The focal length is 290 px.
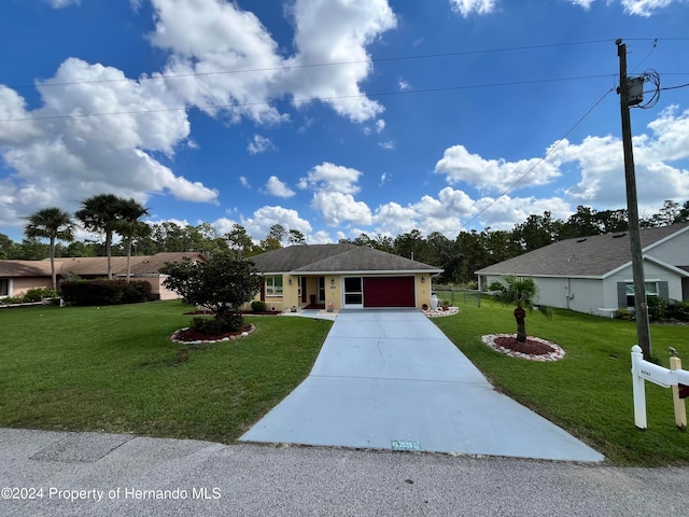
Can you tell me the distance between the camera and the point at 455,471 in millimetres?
3266

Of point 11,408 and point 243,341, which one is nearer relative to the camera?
point 11,408

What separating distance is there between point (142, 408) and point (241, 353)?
135 inches

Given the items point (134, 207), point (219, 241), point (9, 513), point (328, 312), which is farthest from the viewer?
point (219, 241)

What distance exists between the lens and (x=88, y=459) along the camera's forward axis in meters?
3.44

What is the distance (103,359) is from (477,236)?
40981mm

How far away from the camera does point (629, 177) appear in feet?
23.7

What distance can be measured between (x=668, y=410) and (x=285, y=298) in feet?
50.5

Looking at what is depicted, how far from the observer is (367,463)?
3.40 meters

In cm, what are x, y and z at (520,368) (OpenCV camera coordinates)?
(424, 266, 704)

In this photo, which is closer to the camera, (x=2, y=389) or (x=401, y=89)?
(x=2, y=389)

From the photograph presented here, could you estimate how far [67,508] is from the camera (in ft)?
8.71

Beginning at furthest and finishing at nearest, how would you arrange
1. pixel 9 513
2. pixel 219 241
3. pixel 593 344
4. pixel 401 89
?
pixel 219 241 → pixel 401 89 → pixel 593 344 → pixel 9 513

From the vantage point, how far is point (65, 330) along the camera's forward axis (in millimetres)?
11781

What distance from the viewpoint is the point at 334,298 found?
17016 millimetres

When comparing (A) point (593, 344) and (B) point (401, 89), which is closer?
(A) point (593, 344)

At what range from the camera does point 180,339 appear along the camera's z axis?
378 inches

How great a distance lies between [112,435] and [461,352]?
25.9ft

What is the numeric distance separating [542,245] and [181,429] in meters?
46.9

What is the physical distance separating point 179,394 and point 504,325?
11429 millimetres

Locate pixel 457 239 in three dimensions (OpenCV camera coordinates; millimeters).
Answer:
(16479, -2760, 42812)

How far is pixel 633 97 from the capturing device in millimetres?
7020

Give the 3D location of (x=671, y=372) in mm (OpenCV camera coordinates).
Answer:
(4410, 1533, 3945)
